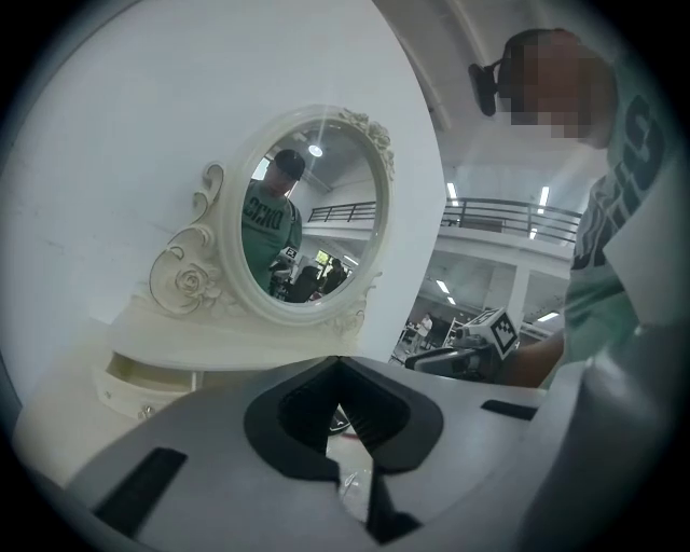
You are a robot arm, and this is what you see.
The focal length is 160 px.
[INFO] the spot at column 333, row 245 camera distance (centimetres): 49.5
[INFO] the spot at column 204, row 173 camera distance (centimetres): 21.7
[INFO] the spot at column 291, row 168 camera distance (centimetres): 33.4
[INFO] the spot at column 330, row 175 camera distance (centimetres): 41.3
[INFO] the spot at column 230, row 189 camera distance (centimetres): 24.2
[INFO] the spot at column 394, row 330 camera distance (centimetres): 88.2
